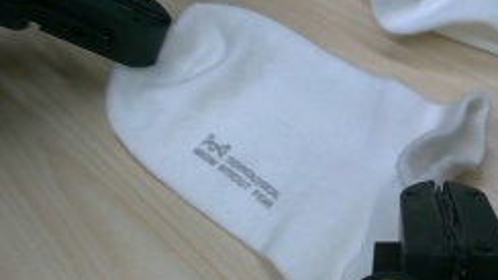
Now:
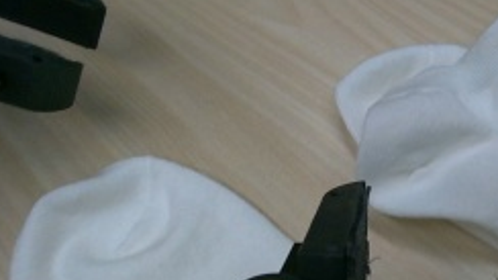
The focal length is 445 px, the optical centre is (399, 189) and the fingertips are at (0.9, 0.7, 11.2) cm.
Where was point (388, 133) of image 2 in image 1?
out of view
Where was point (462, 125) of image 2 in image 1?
out of view
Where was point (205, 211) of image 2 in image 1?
[255, 35]
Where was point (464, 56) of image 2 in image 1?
out of view
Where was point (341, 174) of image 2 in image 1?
[358, 21]
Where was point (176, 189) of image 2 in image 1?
[228, 22]
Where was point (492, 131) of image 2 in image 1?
out of view
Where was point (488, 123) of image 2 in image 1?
out of view
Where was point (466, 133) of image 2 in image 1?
out of view
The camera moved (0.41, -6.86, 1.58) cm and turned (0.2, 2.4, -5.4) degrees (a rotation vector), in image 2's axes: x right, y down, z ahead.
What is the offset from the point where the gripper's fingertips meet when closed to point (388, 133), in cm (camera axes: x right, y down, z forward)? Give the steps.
Same point in image 1: out of view, so can't triangulate
Depth ~ 15.4 cm
Right of the camera = (x - centre x) * depth / focal length = (388 - 399) * 15.4 / 445 = -0.4 cm
Down from the camera = (y - centre y) * depth / focal length = (133 - 189) * 15.4 / 445 = -1.9 cm
Offset = (right, down, depth) - fingertips = (-0.4, -1.9, 15.4) - (0.9, 0.7, 11.2) = (-1.3, -2.6, 4.2) cm
Between the fingers? no
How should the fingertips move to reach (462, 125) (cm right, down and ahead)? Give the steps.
Same point in image 1: out of view, so can't triangulate
Depth ~ 16.4 cm
Right of the camera = (x - centre x) * depth / focal length = (462 - 399) * 16.4 / 445 = 2.3 cm
Down from the camera = (y - centre y) * depth / focal length = (125 - 189) * 16.4 / 445 = -2.4 cm
Offset = (right, down, depth) - fingertips = (2.3, -2.4, 16.4) - (0.9, 0.7, 11.2) = (1.4, -3.1, 5.2) cm
Between the fingers? no
